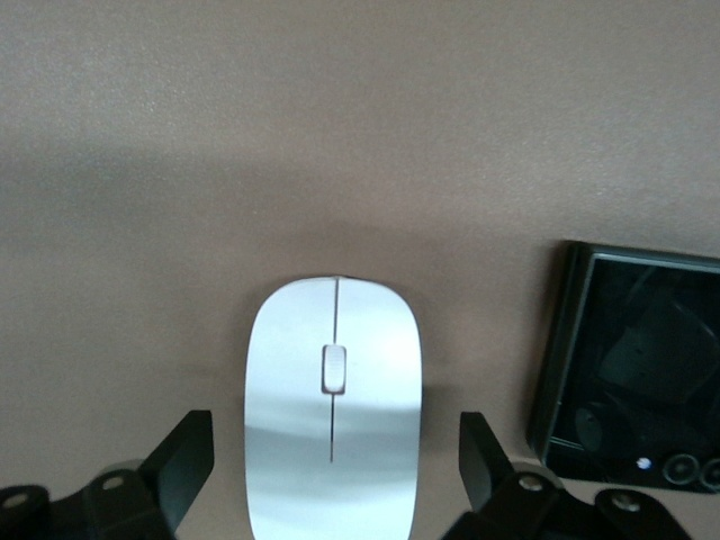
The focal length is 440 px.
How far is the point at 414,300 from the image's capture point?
153 mm

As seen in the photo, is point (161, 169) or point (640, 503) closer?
point (640, 503)

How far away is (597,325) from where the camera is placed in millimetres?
141

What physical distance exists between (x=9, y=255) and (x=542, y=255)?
0.183m

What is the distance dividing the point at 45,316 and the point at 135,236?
45mm

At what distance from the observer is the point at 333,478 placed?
14.2 cm

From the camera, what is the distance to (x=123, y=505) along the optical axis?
0.098m

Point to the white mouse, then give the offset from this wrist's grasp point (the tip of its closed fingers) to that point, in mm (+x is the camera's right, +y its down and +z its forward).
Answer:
[333, 415], offset (1, -18, -27)

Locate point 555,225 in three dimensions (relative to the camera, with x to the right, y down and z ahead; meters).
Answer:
(0.065, -0.017, 0.148)

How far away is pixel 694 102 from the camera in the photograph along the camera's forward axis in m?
0.140

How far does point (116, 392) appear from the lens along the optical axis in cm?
15.9

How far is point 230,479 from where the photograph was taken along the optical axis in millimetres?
167

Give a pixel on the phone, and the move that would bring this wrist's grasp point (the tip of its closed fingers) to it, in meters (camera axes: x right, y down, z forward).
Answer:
[631,371], offset (0.100, -0.030, -0.019)

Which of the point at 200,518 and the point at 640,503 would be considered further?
the point at 200,518

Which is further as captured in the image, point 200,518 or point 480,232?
point 200,518

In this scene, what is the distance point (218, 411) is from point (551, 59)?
0.544 feet

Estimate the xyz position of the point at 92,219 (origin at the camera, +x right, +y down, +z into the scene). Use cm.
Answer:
(-9.1, -1.9, 14.6)

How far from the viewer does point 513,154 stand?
14.3 cm

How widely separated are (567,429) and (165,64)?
0.586 feet
